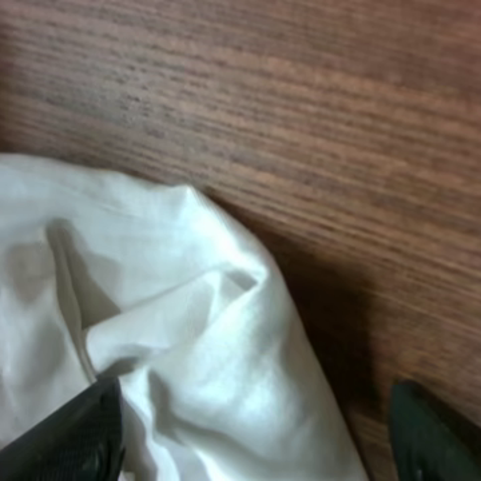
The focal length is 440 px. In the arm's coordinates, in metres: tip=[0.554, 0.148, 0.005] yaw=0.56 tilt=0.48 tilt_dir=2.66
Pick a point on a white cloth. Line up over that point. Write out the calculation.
White cloth: at (46, 274)
Going straight down, the gripper lands at: (265, 398)
Offset right in the picture ≈ -0.060 m
Offset up in the picture ≈ 0.025 m
Picture right, in the arm's axes = (cos(yaw), sin(yaw)) = (cos(0.56), sin(0.56)) = (0.847, 0.531)
Picture up, in the arm's axes = (-sin(yaw), cos(yaw)) = (-0.531, 0.847)
Move = offset right × picture right + offset up × picture up = -0.060 × (0.847, 0.531) + 0.025 × (-0.531, 0.847) = (-0.064, -0.011) m
New position = tip + move = (0.554, 0.148) + (-0.064, -0.011) = (0.490, 0.137) m
Length of the move = √((-0.064)² + (-0.011)²) = 0.065 m
Lined up before moving (within 0.02 m)? 0.065 ≥ 0.02, so no
